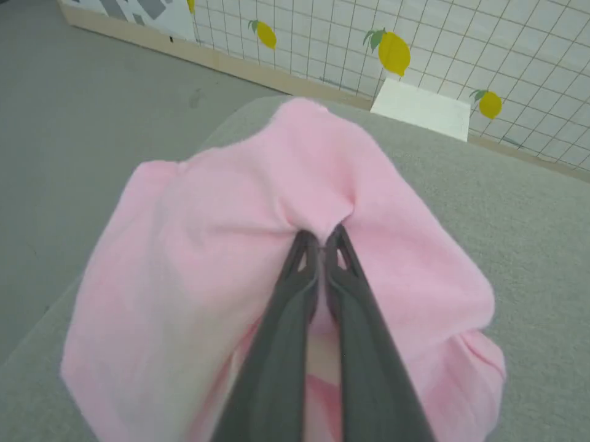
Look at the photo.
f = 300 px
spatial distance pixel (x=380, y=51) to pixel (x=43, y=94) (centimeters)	96
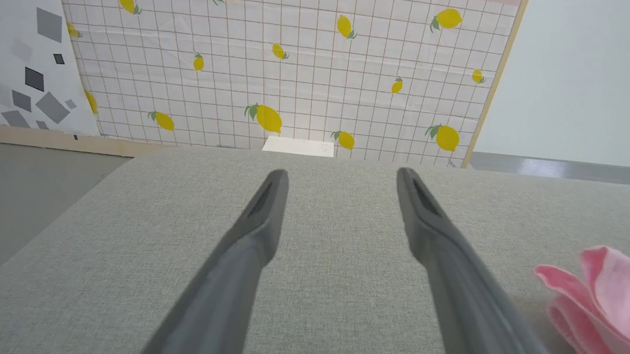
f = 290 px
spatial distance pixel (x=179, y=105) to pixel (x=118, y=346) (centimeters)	85
